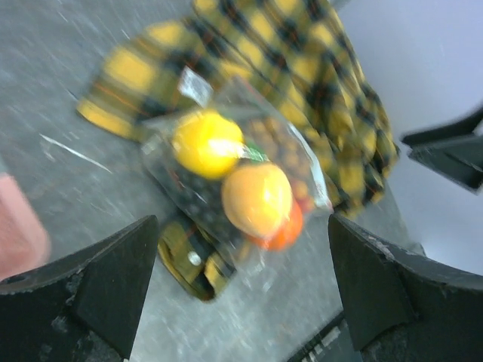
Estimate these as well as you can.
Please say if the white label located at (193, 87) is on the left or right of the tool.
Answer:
left
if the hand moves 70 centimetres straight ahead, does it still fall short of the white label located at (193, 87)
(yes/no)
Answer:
no
